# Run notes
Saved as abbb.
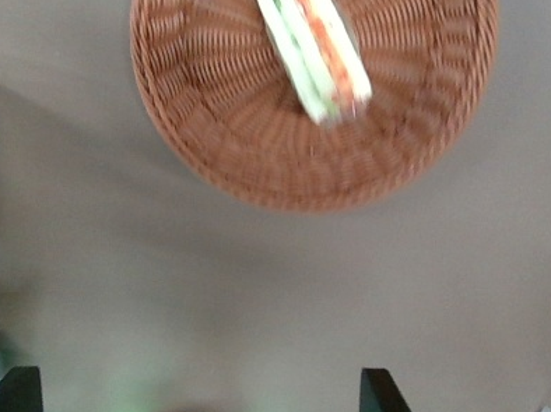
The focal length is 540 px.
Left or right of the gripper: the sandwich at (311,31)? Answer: right
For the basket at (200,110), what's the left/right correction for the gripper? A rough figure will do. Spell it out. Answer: left by twenty-eight millimetres
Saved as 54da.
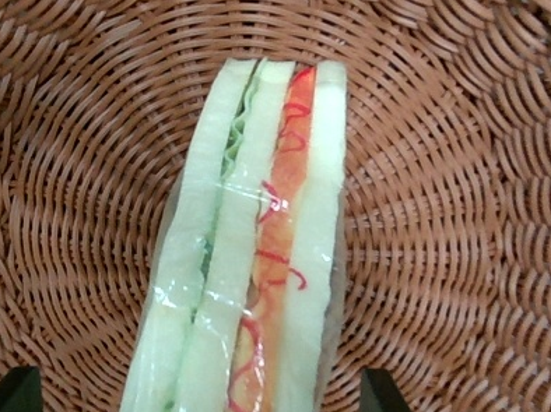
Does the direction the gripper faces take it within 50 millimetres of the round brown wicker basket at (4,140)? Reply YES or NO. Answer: NO
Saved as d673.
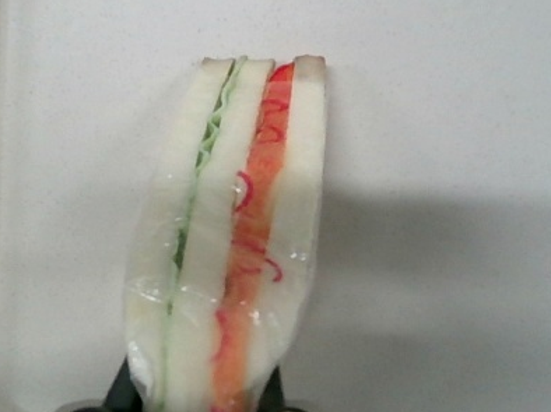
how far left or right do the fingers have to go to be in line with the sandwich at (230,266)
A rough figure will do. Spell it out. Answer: right by eight millimetres
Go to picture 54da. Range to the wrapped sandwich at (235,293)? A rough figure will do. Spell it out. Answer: one hundred forty-three millimetres
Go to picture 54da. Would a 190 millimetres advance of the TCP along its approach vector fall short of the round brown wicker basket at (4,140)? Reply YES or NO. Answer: NO
